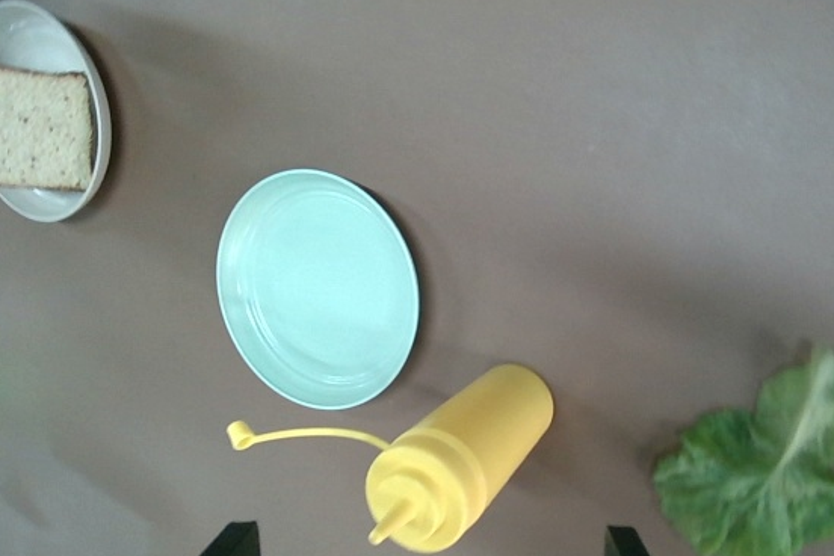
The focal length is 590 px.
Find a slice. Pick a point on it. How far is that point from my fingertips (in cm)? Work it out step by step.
Where the fingertips would meet: pixel (438, 540), depth: about 16.4 cm
Slice: pixel (41, 120), depth: about 56.3 cm
Forward = object depth - fingertip depth = 56.3 - 16.4 = 39.9 cm
Right of the fingertips: about -41.2 cm
Down from the fingertips: about -26.1 cm
Total distance = sqrt(forward^2 + right^2 + down^2) = sqrt(39.9^2 + (-41.2)^2 + (-26.1)^2) = 63.0 cm
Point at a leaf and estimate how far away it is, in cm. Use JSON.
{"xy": [753, 490], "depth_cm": 38.9}
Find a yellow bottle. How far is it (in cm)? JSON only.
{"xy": [434, 479], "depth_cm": 30.9}
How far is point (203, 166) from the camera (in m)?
0.526
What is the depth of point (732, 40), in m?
0.352
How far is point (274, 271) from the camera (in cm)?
51.3
